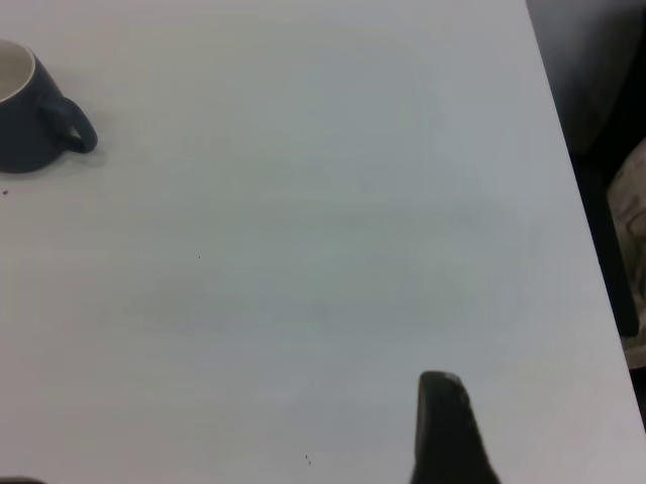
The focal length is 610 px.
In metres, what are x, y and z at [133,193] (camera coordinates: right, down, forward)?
(-0.166, -0.049, 0.556)

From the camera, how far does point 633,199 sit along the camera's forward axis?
933 millimetres

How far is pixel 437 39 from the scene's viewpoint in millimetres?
657

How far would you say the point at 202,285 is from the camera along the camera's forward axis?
514 mm

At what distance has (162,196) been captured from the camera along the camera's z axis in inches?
21.89

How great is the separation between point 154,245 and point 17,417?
0.553 feet

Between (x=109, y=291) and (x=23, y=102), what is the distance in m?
0.17

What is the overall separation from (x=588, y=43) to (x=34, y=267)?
3.057ft

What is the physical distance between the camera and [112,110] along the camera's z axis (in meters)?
0.60

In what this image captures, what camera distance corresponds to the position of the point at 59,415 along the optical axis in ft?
1.52

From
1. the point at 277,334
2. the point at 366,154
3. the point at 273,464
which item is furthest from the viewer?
the point at 366,154

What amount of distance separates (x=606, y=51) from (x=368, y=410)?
86.1cm

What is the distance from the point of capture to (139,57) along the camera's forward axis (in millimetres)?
634

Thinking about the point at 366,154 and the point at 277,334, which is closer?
the point at 277,334

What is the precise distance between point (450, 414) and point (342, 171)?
1.572 ft

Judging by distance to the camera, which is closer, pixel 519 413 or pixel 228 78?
pixel 519 413

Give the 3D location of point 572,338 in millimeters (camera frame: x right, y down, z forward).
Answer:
(206, 74, 500)

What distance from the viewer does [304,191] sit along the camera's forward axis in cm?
56.2

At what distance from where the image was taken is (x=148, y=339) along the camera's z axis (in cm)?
49.1

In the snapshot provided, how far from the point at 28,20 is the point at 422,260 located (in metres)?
0.49

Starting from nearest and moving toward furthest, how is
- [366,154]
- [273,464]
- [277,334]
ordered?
[273,464] < [277,334] < [366,154]

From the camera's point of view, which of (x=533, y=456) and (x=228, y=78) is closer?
(x=533, y=456)

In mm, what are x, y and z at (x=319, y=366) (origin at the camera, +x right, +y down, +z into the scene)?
(2, 94, 484)
